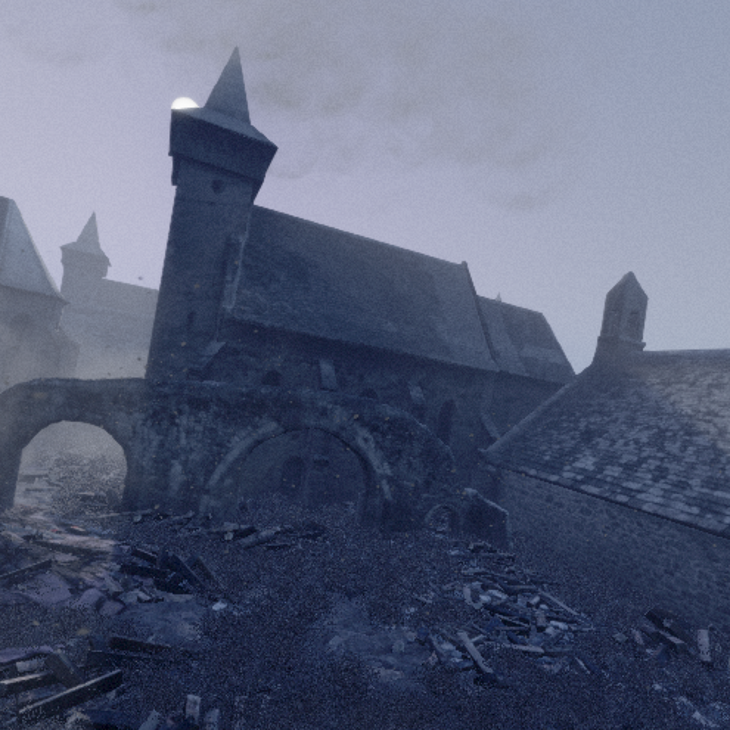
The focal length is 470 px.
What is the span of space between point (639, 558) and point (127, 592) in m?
14.2

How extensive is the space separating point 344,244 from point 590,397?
46.7 ft

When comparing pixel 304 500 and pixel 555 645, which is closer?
pixel 555 645

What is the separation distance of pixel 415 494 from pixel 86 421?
35.4 feet

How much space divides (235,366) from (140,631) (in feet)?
39.0

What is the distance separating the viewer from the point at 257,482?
764 inches

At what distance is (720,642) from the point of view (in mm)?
11030

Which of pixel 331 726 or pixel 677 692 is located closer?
pixel 331 726

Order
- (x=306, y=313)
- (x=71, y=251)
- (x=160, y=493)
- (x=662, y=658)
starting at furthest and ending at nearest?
(x=71, y=251)
(x=306, y=313)
(x=160, y=493)
(x=662, y=658)

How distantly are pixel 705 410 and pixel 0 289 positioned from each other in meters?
30.8

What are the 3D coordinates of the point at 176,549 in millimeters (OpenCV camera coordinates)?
(-4861, 4800, 12192)

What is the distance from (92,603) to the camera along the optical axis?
9233 millimetres

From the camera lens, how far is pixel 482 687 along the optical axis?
794 cm

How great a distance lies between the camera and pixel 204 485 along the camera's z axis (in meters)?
14.9

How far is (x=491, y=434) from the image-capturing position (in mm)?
22374

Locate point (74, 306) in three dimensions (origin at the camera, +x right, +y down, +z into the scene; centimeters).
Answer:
(-2510, -498, 4231)

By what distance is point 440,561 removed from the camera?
14.2 metres

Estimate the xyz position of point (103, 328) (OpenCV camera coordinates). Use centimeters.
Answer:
(-2228, -303, 4162)

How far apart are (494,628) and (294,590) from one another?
185 inches

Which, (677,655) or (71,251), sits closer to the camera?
(677,655)

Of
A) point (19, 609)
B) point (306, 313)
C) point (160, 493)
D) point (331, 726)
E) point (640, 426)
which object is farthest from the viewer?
point (306, 313)

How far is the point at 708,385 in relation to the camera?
1749 cm

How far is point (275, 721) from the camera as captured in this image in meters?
6.24
